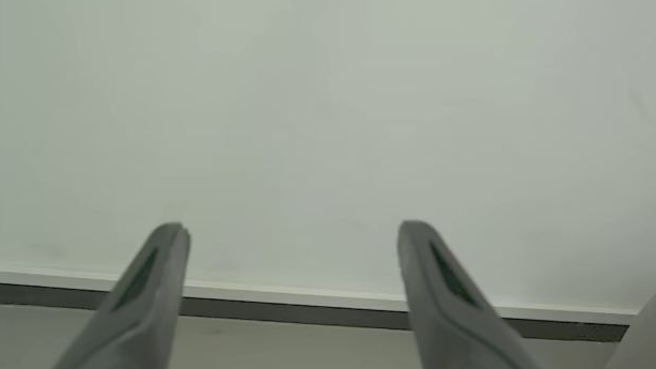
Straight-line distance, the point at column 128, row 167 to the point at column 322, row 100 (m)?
0.283 metres

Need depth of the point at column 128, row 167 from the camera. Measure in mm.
705 millimetres

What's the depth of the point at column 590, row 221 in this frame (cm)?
84.2 centimetres

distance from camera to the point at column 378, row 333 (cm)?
88.7 centimetres

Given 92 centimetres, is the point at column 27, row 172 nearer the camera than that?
Yes

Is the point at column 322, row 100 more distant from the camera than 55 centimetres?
Yes

